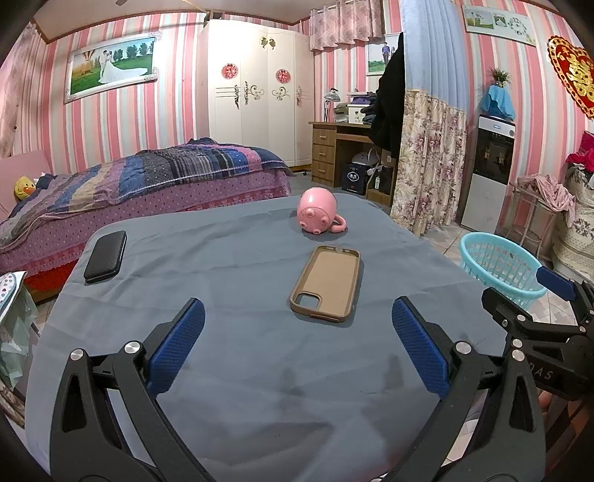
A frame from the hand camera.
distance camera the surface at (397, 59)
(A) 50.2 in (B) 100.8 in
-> (A)
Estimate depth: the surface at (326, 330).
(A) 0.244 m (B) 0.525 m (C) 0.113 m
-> (A)
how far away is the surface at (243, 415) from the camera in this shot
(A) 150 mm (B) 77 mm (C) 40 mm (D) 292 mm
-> (A)
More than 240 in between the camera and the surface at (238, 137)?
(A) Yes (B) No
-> (B)
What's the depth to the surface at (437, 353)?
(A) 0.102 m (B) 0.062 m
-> (B)
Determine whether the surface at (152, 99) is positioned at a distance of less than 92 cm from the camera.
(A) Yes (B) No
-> (B)
